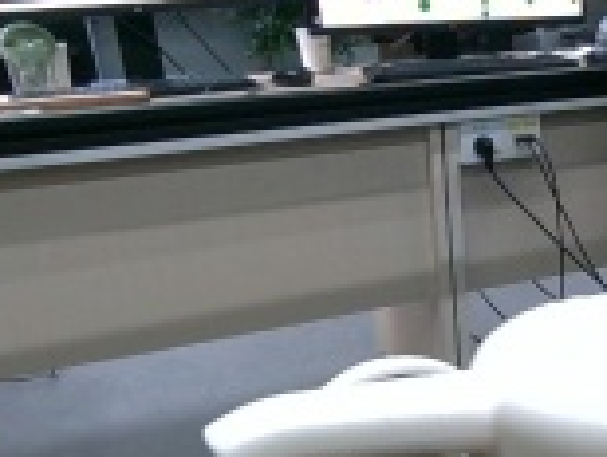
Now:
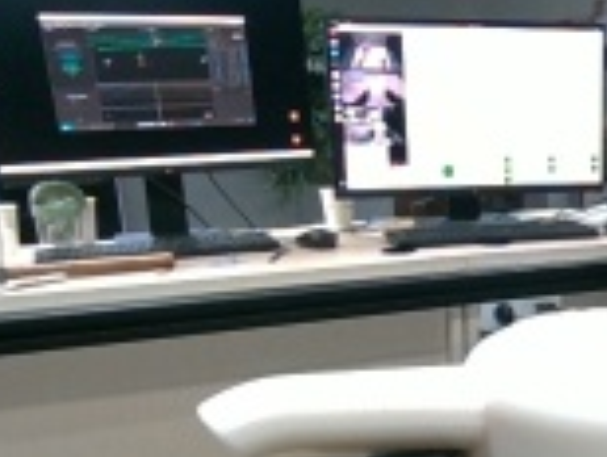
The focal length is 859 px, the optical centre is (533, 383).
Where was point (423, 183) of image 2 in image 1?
[399, 18]
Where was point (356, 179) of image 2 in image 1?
[330, 15]
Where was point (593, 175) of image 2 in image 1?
[573, 7]
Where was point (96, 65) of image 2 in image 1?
out of view
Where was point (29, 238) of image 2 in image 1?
[3, 86]
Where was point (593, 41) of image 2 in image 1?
out of view
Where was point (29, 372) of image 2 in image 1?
[14, 209]
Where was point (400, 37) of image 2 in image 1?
out of view
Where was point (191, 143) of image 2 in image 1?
out of view
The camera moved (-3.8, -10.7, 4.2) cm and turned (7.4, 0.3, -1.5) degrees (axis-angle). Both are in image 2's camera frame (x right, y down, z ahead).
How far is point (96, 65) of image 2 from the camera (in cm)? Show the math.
In image 1: out of view, so can't triangulate
Depth ≈ 157.8 cm
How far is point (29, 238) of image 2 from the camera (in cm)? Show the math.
In image 1: (3, 86)
Lens distortion: too large to triangulate
Depth ≈ 170.5 cm
